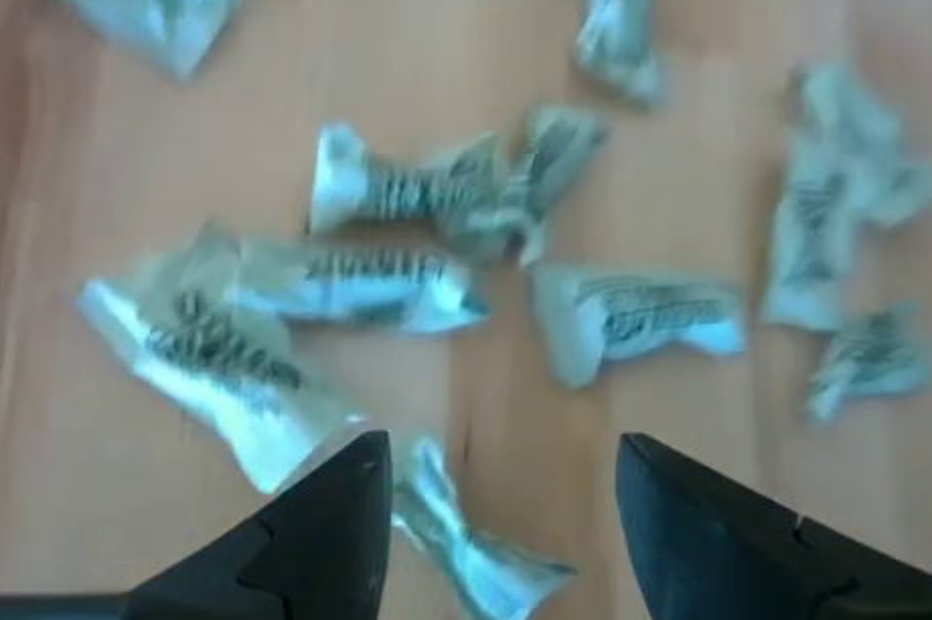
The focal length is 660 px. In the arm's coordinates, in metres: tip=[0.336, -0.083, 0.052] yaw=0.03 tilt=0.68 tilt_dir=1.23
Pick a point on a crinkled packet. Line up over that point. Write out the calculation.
Crinkled packet: pixel (614, 313)
Going straight down, the gripper lands at: (444, 479)
Gap right in the image ~ 0.041 m
Gap up in the image ~ 0.040 m
Image right, in the arm's axes = (cos(yaw), sin(yaw)) = (cos(0.03), sin(0.03)) = (1.000, 0.030)
Image up, in the arm's axes = (-sin(yaw), cos(yaw)) = (-0.030, 1.000)
Move = gap right * image right + gap up * image up = 0.041 * (1.000, 0.030) + 0.040 * (-0.030, 1.000) = (0.040, 0.041) m
Target = tip + move = (0.336, -0.083) + (0.040, 0.041) = (0.376, -0.042) m
Distance to move = sqrt(0.040**2 + 0.041**2) = 0.057 m
Lined up already (within 0.02 m)? 0.057 >= 0.02, so no
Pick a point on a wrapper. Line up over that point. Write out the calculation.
Wrapper: pixel (876, 363)
Going straight down, the gripper lands at: (444, 479)
Gap right in the image ~ 0.125 m
Gap up in the image ~ 0.033 m
Image right, in the arm's axes = (cos(yaw), sin(yaw)) = (cos(0.03), sin(0.03)) = (1.000, 0.030)
Image up, in the arm's axes = (-sin(yaw), cos(yaw)) = (-0.030, 1.000)
Move = gap right * image right + gap up * image up = 0.125 * (1.000, 0.030) + 0.033 * (-0.030, 1.000) = (0.124, 0.037) m
Target = tip + move = (0.336, -0.083) + (0.124, 0.037) = (0.460, -0.046) m
Distance to move = sqrt(0.124**2 + 0.037**2) = 0.129 m
Lined up already (within 0.02 m)? 0.129 >= 0.02, so no
